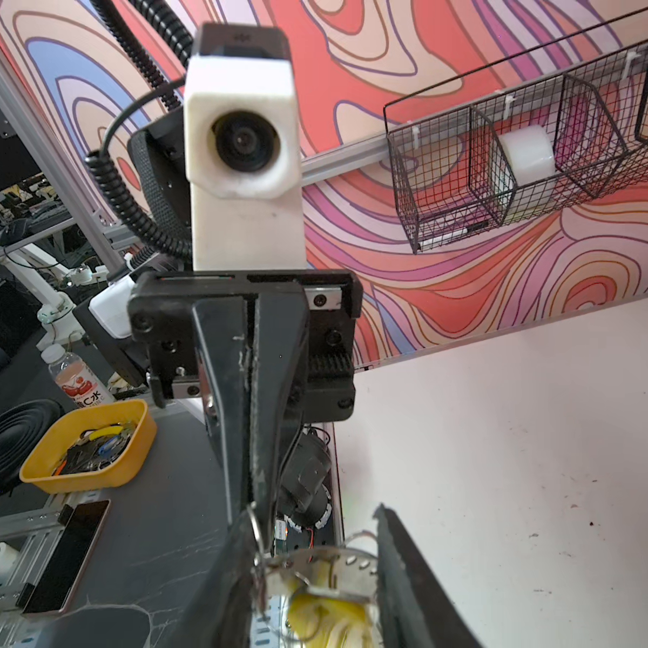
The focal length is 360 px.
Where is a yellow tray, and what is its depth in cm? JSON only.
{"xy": [95, 417], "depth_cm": 79.0}
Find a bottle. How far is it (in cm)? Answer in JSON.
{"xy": [73, 376], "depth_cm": 78.9}
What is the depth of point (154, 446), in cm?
73.9
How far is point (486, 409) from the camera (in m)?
0.592
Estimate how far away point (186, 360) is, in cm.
17.9
